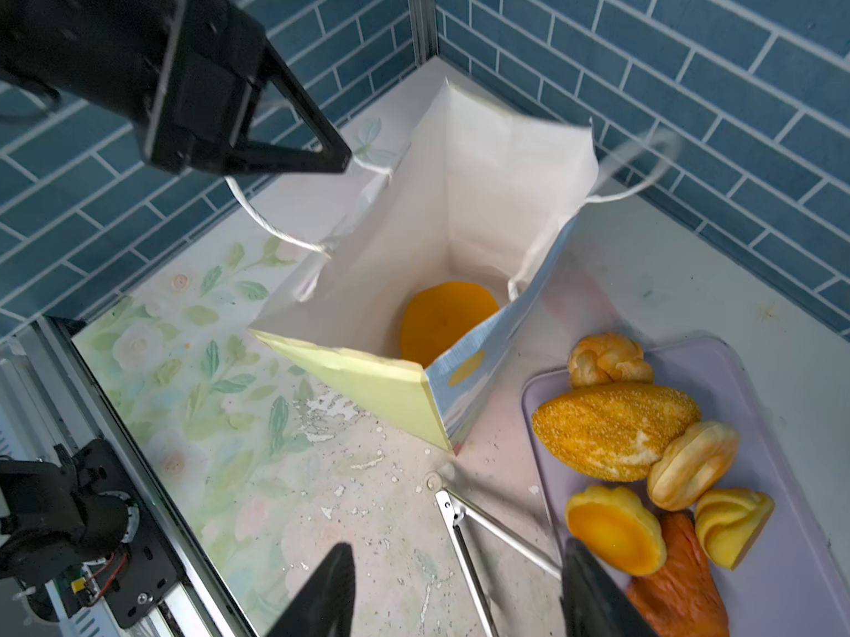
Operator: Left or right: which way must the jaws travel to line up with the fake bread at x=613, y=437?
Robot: right
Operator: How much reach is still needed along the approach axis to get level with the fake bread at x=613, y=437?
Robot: 223 millimeters
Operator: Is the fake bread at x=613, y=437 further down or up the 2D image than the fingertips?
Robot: up
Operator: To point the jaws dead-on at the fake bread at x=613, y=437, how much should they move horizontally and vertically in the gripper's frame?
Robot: right 159 millimeters, then down 148 millimeters
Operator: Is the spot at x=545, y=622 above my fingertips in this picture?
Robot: no
